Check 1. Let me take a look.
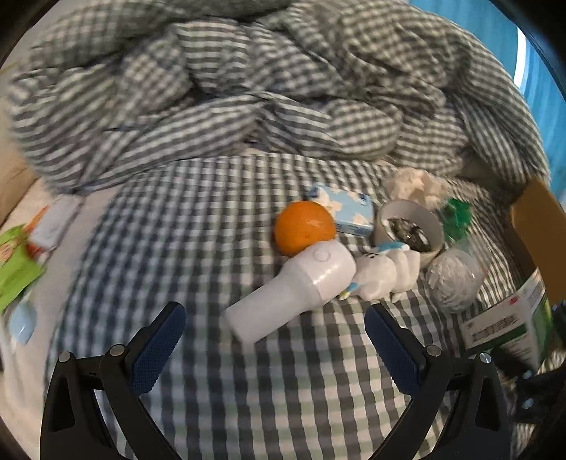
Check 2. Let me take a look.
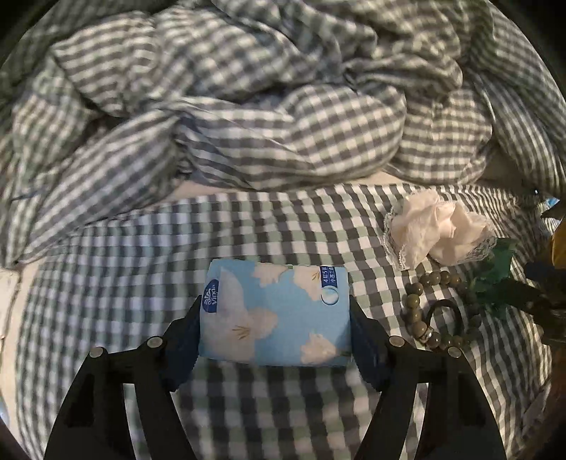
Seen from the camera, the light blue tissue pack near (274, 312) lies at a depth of 9.9 cm.
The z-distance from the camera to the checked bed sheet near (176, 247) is 17.1 cm.
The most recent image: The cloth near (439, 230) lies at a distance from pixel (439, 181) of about 14.0 cm.
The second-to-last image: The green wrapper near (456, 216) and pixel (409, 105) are 20.2 cm apart.
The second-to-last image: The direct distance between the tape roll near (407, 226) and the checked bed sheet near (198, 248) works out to 25.2 cm.
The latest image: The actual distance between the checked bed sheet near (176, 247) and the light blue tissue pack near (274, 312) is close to 11.3 cm.
